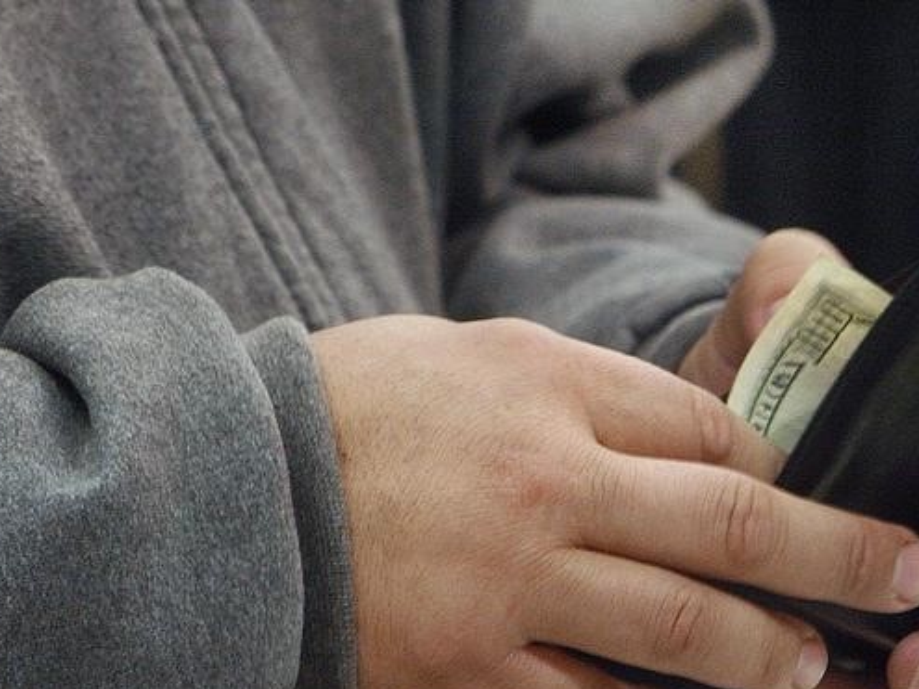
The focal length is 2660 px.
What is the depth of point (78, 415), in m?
0.567
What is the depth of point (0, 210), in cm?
61.4
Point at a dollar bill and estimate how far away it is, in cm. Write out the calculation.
Position in the image: (804, 350)
Edge pixels: (754, 426), (856, 272)
Span in the image = sqrt((856 - 754)^2 + (426 - 272)^2) = 185 px
Actual span ≈ 4.3 cm
Depth = focal length * actual span / span in the image = 2660 * 4.3 / 185 = 61.8 cm
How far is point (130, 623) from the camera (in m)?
0.545
